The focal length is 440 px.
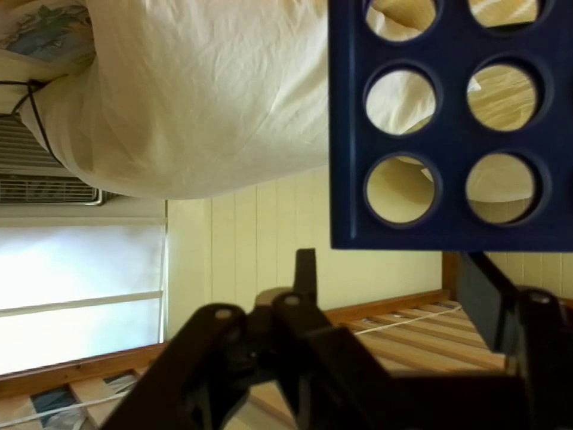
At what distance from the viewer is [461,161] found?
14.8 centimetres

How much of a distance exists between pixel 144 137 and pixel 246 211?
3.170ft

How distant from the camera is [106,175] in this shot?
19.35 inches

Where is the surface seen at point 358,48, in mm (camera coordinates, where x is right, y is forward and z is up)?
(25, 152, 58)

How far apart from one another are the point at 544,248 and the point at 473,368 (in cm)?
115.2

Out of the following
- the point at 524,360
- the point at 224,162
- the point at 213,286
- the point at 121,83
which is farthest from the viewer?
the point at 213,286

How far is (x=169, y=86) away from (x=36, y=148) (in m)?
0.788

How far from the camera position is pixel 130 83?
0.388m

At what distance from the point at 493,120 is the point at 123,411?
1133mm

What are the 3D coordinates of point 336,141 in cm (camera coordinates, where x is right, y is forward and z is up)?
(1.8, 15.5, 2.6)

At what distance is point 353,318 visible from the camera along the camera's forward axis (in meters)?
1.602

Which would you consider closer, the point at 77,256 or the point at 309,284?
the point at 309,284

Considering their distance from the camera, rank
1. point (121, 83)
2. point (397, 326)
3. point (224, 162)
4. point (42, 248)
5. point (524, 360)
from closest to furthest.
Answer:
1. point (524, 360)
2. point (121, 83)
3. point (224, 162)
4. point (42, 248)
5. point (397, 326)

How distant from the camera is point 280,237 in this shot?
1465 mm

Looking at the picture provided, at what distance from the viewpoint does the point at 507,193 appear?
1455 mm

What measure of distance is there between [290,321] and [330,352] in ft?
0.070

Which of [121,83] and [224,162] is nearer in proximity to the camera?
[121,83]

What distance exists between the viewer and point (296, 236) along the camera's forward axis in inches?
59.30

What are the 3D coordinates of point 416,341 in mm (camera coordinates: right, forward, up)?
(414, 1363, -402)

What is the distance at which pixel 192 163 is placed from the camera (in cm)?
46.2

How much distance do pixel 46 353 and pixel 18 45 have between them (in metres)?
0.815

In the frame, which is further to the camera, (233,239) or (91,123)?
(233,239)

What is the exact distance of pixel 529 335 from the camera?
0.096m
